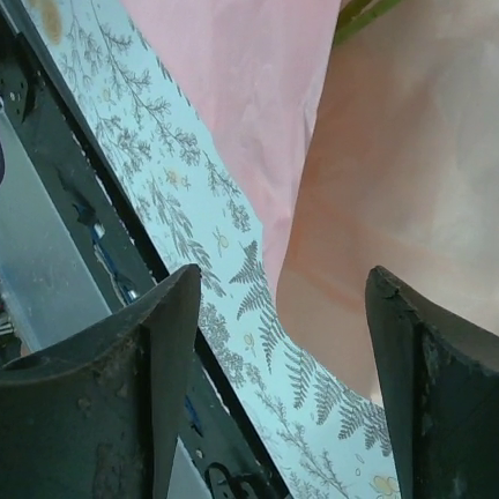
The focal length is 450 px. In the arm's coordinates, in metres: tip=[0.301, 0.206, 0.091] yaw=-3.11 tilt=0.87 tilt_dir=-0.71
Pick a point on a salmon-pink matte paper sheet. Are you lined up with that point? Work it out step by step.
Salmon-pink matte paper sheet: at (237, 20)
Where the gripper would land if it went straight down: (398, 216)
Gap right in the image: about -0.095 m
Gap up in the image: about 0.088 m
Image right, in the arm's axes = (cos(yaw), sin(yaw)) = (cos(-3.11), sin(-3.11)) = (-1.000, -0.032)
Image up, in the arm's axes = (-sin(yaw), cos(yaw)) = (0.032, -1.000)
Move = gap right * image right + gap up * image up = -0.095 * (-1.000, -0.032) + 0.088 * (0.032, -1.000) = (0.098, -0.085) m
Target = tip + move = (0.301, 0.206) + (0.098, -0.085) = (0.399, 0.121) m
Length of the move = sqrt(0.098^2 + (-0.085)^2) = 0.130 m
Lined up (within 0.02 m)? 0.130 >= 0.02, so no
